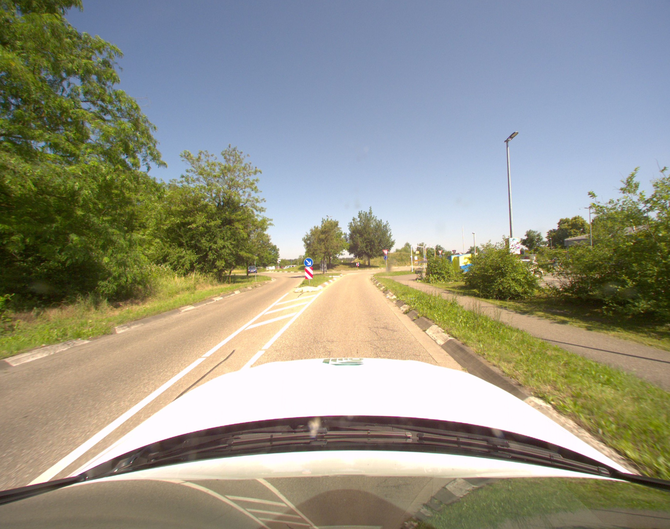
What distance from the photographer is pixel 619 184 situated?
22.5 feet

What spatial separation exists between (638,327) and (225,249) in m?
22.6

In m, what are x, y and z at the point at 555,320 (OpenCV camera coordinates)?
(5.95, 1.56, 6.93)

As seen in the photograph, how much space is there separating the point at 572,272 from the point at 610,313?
2398mm

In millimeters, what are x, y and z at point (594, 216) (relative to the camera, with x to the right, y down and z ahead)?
(7470, -1338, 7337)

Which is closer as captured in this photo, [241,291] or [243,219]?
[241,291]

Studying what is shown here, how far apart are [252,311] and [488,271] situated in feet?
35.2

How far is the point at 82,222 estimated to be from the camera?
880 cm

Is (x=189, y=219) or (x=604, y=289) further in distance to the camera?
(x=189, y=219)

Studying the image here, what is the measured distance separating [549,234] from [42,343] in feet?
307

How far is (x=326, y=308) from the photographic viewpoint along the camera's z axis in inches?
333

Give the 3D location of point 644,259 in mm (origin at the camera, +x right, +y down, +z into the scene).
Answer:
(8559, -84, 7053)

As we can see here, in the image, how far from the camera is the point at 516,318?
7.09 meters

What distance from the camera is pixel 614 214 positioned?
6.75 m

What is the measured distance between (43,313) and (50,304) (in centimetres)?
149

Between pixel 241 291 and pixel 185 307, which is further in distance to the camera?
pixel 241 291

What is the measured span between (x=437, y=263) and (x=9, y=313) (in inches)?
944

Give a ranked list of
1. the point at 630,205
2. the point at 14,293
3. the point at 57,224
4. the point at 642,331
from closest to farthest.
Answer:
the point at 642,331, the point at 630,205, the point at 57,224, the point at 14,293

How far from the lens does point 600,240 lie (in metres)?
7.49

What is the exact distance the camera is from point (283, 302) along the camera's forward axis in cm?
1029

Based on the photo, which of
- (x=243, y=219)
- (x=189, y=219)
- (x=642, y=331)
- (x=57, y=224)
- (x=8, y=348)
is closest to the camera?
(x=8, y=348)

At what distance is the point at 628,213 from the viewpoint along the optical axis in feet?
20.7

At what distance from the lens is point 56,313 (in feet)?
27.1
